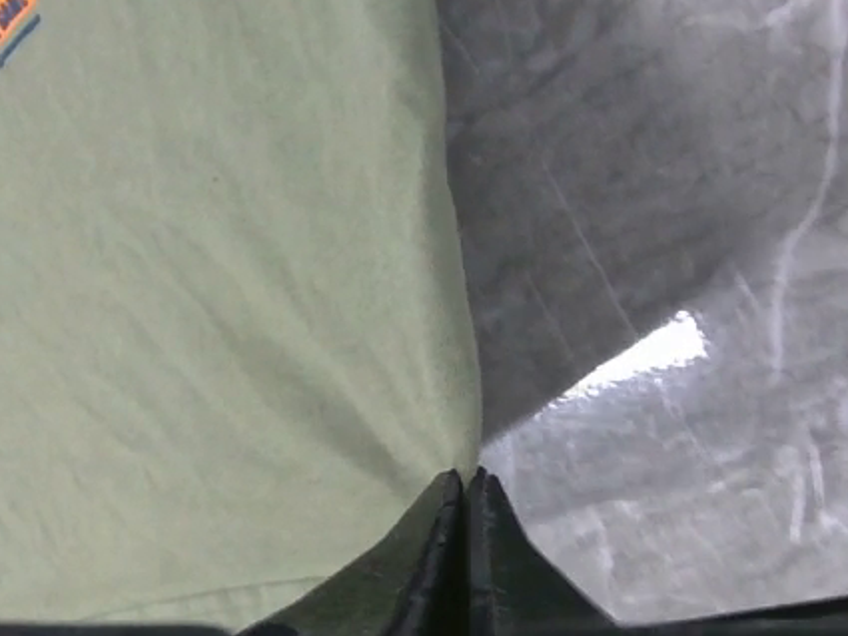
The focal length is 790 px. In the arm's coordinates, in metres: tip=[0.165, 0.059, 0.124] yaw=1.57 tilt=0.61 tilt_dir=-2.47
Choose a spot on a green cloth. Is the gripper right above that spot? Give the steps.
Green cloth: at (156, 345)
Spot straight below the gripper: (628, 314)
Gap right in the picture: about -0.169 m
Gap up in the picture: about -0.024 m
Picture right, in the arm's axes = (cos(yaw), sin(yaw)) = (cos(1.57), sin(1.57)) = (0.001, 1.000)
Picture up, in the arm's axes = (-sin(yaw), cos(yaw)) = (-1.000, 0.001)
Move = gap right * picture right + gap up * picture up = -0.169 * (0.001, 1.000) + (-0.024) * (-1.000, 0.001) = (0.024, -0.169) m
Target = tip + move = (0.165, 0.059) + (0.024, -0.169) = (0.189, -0.110) m
Length of the move = sqrt(0.024^2 + (-0.169)^2) = 0.171 m
Lined up (within 0.02 m)? 0.171 >= 0.02, so no
